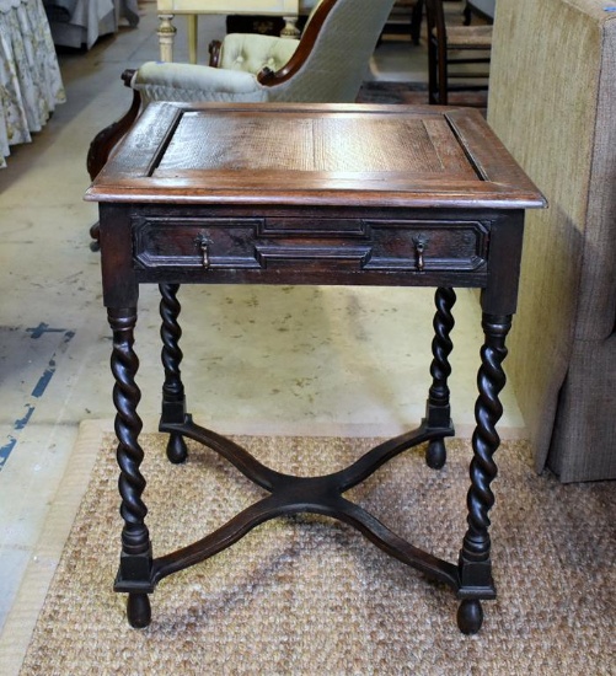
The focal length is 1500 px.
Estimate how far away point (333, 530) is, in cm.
279.2
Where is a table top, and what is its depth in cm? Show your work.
Position in the image: (315, 157)
Opposite edges: (112, 157), (514, 161)
Span in pixels = √((514 - 112)² + (161 - 157)²) = 402 px
True span ≈ 64.3 cm
Depth = focal length × true span / span in pixels = 1500 × 64.3 / 402 = 239.9 cm
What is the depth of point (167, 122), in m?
2.581
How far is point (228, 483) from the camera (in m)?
2.925
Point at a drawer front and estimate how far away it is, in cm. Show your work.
Position in the image: (310, 245)
Opposite edges: (135, 242), (487, 245)
Span in pixels = √((487 - 135)² + (245 - 242)²) = 352 px
True span ≈ 53.4 cm
Depth = focal length × true span / span in pixels = 1500 × 53.4 / 352 = 227.6 cm
